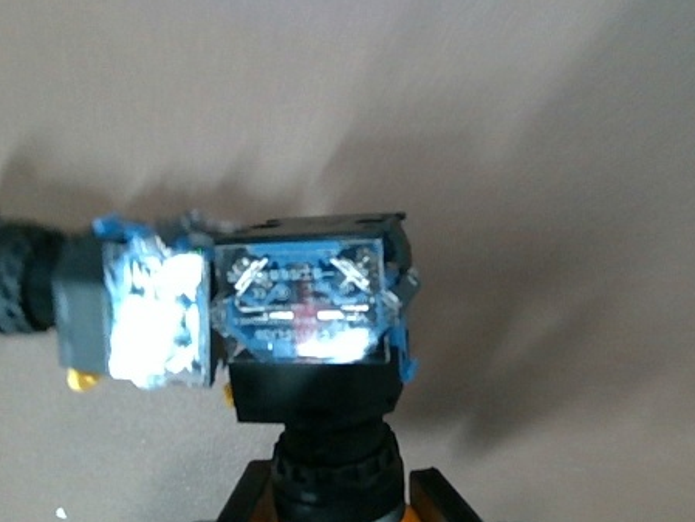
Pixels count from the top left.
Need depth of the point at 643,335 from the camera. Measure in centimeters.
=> Estimated at 14.4 centimeters.
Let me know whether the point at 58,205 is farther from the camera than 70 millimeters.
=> yes
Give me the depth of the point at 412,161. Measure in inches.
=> 5.7 inches.
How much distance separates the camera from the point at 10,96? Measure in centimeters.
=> 15.8 centimeters.
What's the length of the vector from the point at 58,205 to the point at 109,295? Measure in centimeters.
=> They're about 5.6 centimeters apart.
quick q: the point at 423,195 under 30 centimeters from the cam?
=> yes
